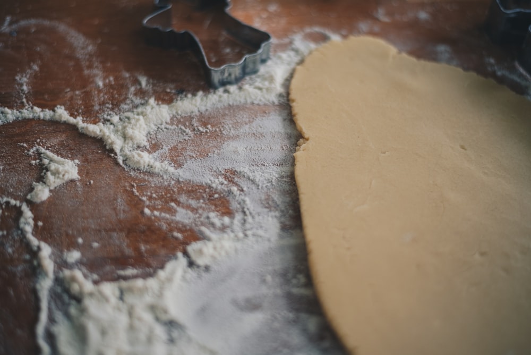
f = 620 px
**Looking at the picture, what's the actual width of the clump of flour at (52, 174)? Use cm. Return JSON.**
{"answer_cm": 2}

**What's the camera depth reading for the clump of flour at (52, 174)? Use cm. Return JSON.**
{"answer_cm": 32}

